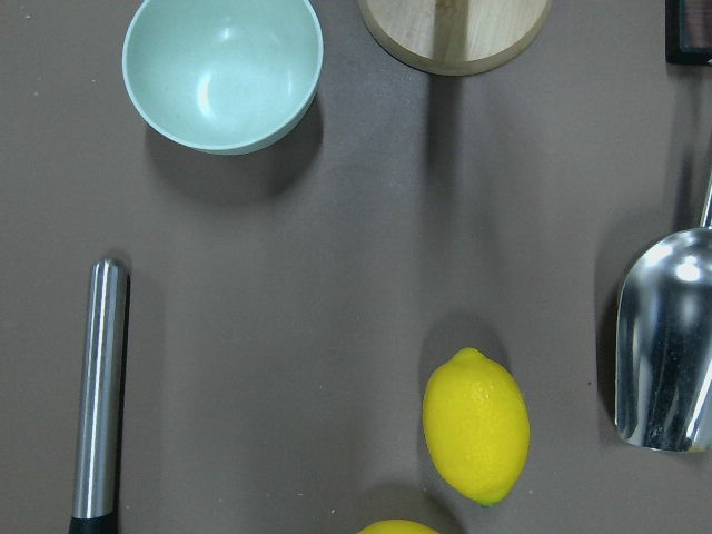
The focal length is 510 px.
Suppose the scoop @ (663, 344) stays put and the lemon @ (475, 419) is blown away from it. Would the lemon @ (475, 419) drift to the right in the photo?
No
Compared with the right side of the image, does the left side show more or less of the lemon @ (475, 419)?
Less
